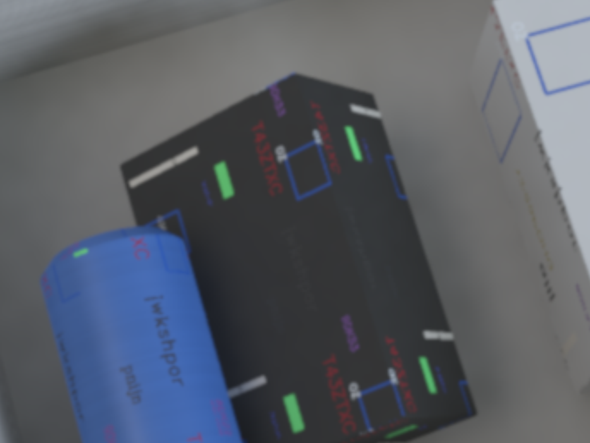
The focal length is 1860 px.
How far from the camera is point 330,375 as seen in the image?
746 mm

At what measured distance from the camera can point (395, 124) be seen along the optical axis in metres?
0.872

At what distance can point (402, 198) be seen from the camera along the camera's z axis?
0.803 meters

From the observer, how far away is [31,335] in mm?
846

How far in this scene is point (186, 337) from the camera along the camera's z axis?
2.418ft
